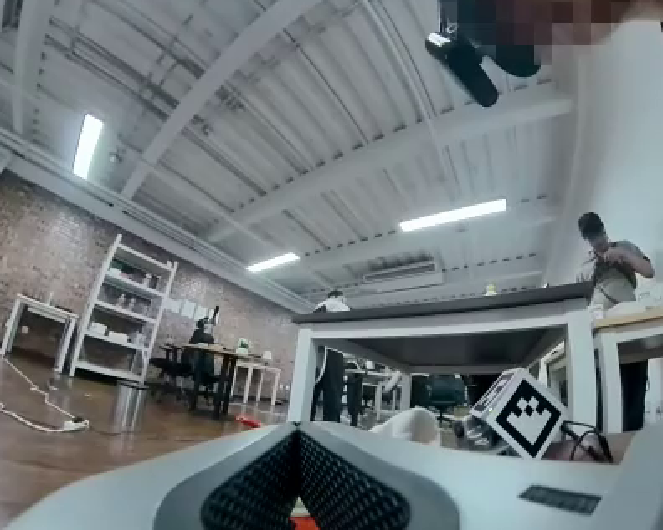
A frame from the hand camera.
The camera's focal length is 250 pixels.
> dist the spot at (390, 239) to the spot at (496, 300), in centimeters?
About 384.5 centimeters.
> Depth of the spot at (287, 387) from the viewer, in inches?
About 232.6 inches.
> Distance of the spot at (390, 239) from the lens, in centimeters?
About 428.2 centimeters.
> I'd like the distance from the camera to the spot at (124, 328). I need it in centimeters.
About 312.4 centimeters.
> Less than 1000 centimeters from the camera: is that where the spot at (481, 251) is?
Yes.
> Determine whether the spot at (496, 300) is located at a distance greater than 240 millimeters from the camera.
Yes.
